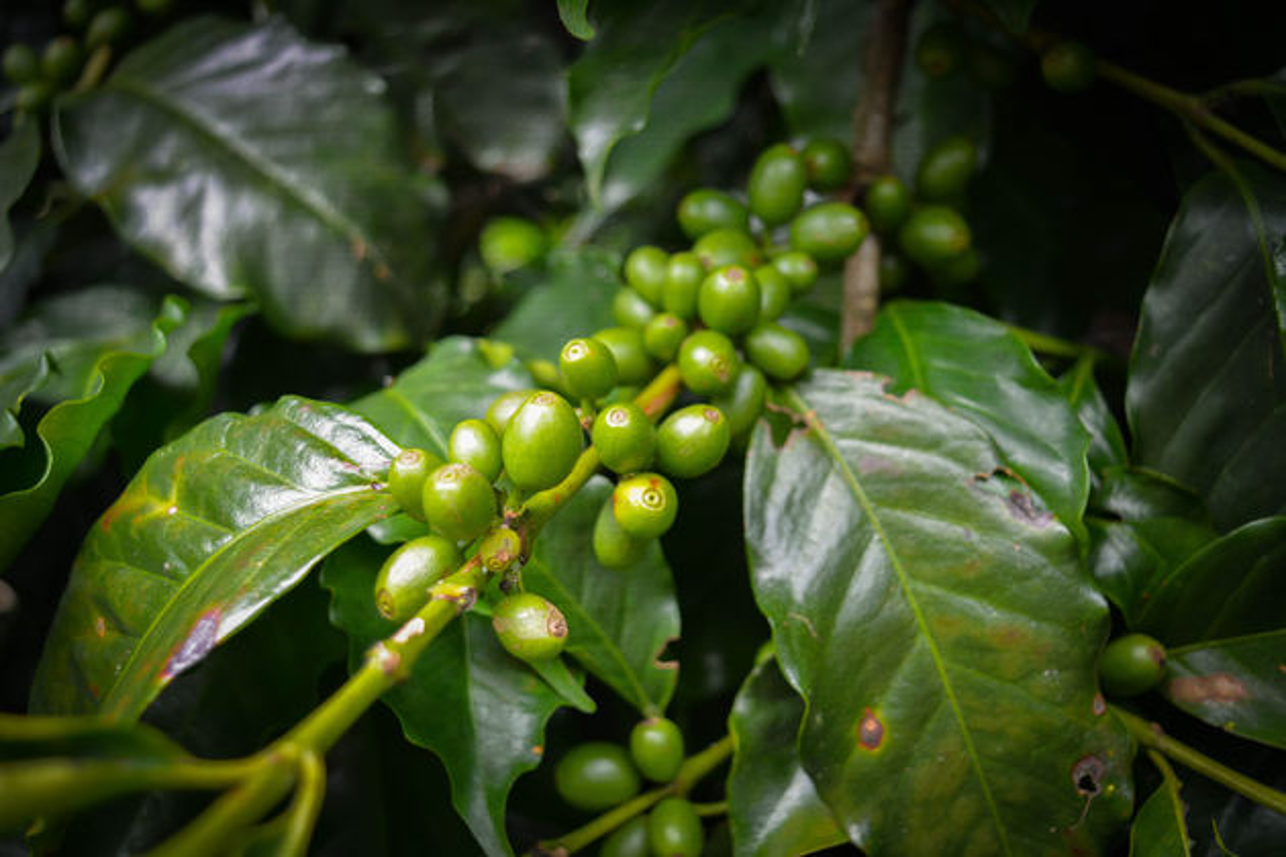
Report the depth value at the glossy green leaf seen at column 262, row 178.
10.3 inches
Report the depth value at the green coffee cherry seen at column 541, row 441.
6.5 inches
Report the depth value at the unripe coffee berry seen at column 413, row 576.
6.3 inches
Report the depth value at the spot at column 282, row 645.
8.2 inches
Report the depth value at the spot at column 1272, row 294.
8.5 inches
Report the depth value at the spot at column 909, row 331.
9.2 inches
